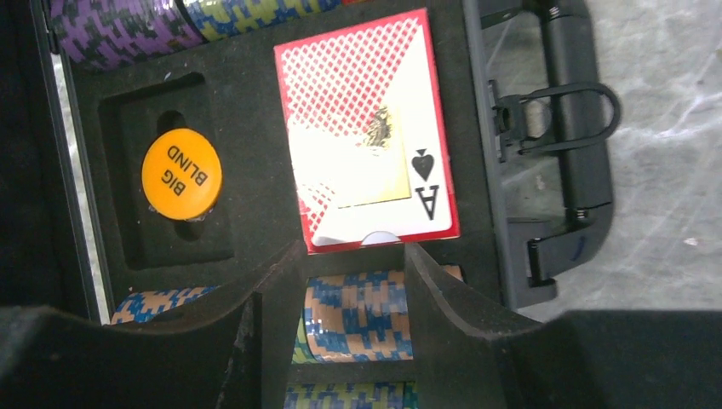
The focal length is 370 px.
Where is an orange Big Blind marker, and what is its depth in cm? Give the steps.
Location: (181, 175)
Edges: (181, 129), (181, 219)
Size in the image = 219 − 129 = 90 px
True size ≈ 4.8 cm
Distance from the camera = focal length × true size ÷ size in the image = 370 × 4.8 ÷ 90 = 19.7 cm
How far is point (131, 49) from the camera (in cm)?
17.4
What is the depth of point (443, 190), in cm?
14.6
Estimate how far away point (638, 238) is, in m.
0.19
